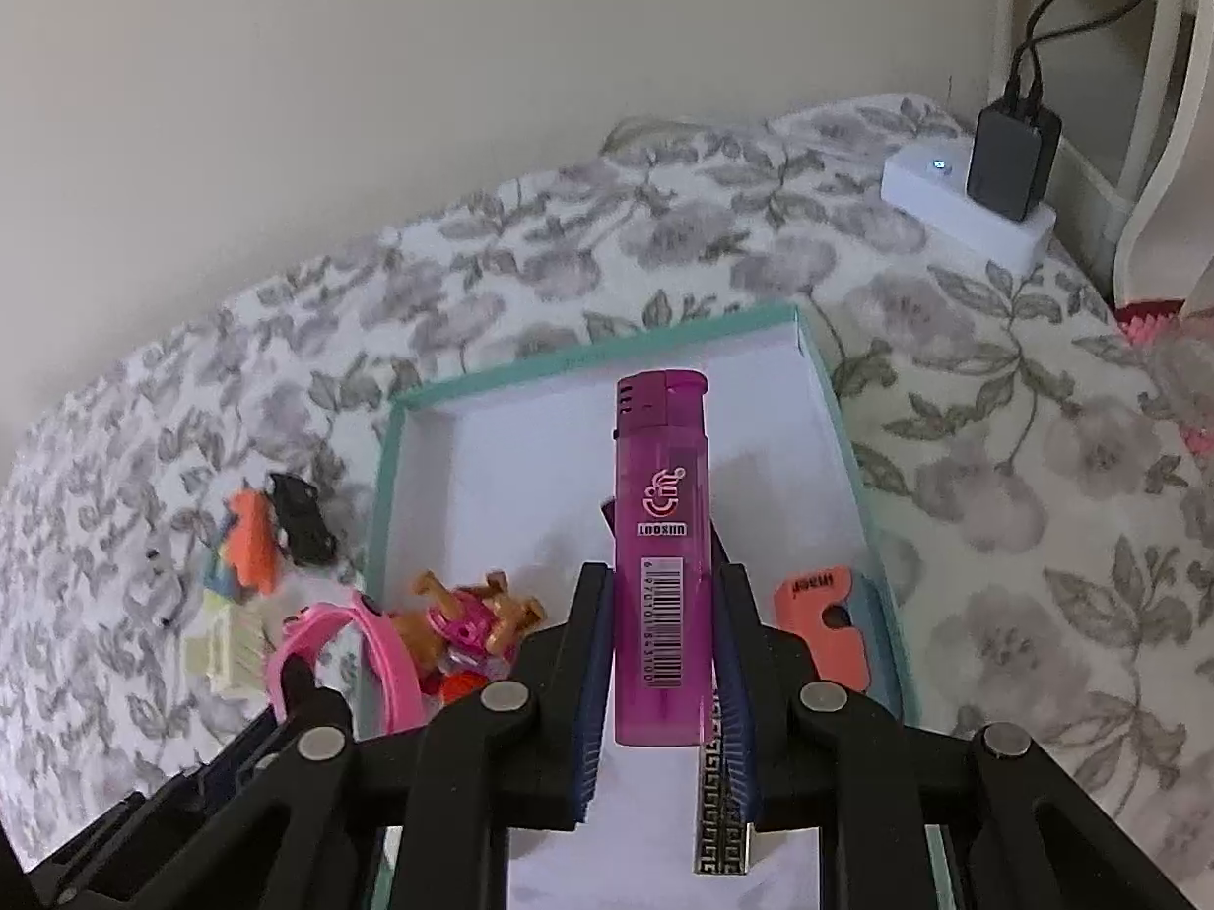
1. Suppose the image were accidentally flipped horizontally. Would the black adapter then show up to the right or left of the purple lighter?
Left
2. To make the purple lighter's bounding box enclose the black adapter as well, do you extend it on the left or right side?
Right
